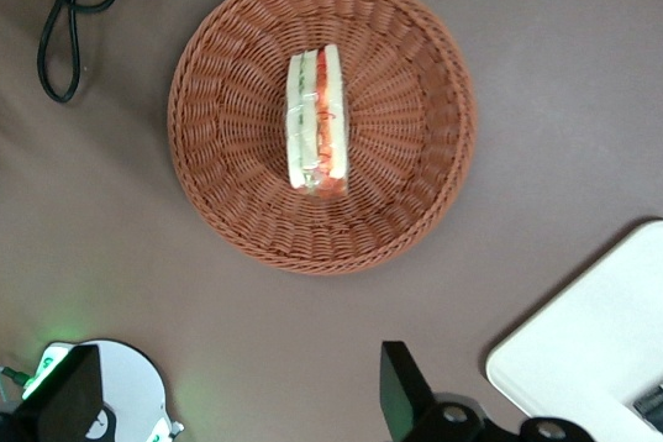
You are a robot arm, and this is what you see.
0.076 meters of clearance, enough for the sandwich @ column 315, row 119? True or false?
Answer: True.
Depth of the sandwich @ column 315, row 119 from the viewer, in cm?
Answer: 41.9 centimeters.
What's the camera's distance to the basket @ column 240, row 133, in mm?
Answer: 508 millimeters.
